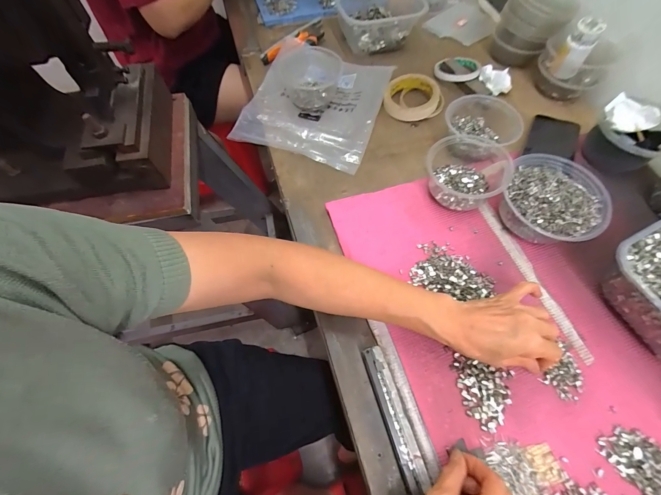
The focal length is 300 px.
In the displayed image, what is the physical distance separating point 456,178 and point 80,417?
1.606 feet

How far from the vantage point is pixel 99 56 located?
0.428 m

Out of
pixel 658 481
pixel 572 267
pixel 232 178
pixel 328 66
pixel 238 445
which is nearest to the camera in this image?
pixel 658 481

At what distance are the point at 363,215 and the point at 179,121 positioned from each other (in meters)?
0.420

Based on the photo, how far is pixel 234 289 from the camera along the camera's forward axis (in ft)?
0.973

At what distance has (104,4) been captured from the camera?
66.3 centimetres

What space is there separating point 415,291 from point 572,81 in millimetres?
533

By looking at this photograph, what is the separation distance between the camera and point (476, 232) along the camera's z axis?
43.8cm

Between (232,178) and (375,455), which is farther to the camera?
(232,178)

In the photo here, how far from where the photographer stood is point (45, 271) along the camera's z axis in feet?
0.580

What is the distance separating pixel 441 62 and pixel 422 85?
3.36 inches

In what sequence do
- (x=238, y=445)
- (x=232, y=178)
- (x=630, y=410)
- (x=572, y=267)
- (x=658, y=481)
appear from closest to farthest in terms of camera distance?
(x=658, y=481) → (x=630, y=410) → (x=572, y=267) → (x=238, y=445) → (x=232, y=178)

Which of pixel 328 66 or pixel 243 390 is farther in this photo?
pixel 328 66

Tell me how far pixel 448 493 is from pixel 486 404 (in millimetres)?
108

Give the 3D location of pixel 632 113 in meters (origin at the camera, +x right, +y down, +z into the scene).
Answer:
(0.425, -0.189, 0.425)

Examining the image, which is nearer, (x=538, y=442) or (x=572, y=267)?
(x=538, y=442)

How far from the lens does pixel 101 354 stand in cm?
21.1

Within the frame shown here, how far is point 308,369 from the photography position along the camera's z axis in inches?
22.66

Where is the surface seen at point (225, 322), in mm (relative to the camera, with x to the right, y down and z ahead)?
(-323, 231, 927)

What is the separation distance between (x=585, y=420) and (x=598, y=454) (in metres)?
0.031

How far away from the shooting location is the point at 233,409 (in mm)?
491

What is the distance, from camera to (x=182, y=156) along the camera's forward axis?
56.6 cm

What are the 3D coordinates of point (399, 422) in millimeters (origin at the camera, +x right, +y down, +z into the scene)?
(73, 184, 318)
